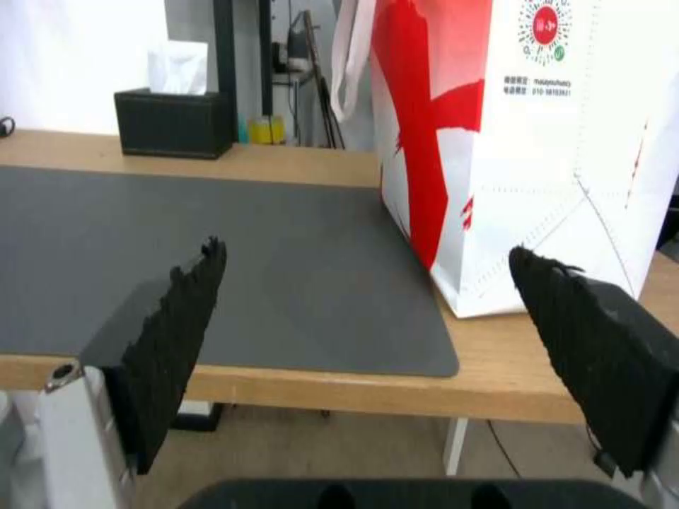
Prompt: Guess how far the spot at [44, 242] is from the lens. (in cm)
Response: 41.3 cm.

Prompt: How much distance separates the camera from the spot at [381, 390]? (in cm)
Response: 26.7 cm.

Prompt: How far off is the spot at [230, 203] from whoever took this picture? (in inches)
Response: 21.2 in.

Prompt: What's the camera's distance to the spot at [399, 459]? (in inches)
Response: 47.9 in.

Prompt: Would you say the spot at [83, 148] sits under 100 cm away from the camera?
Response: Yes.

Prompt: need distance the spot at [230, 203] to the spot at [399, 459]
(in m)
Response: 0.989 m.

